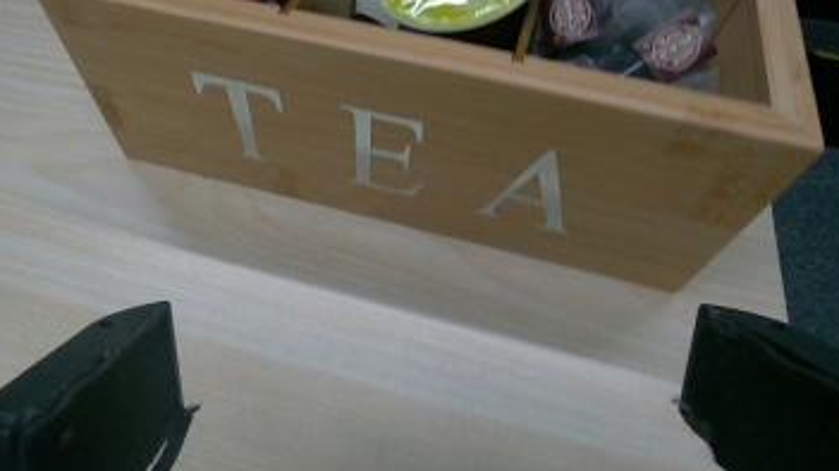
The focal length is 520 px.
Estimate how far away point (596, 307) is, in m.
0.190
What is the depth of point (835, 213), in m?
1.008
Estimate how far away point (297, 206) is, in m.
0.211
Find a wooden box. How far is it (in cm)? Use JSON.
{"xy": [591, 170], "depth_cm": 15.6}
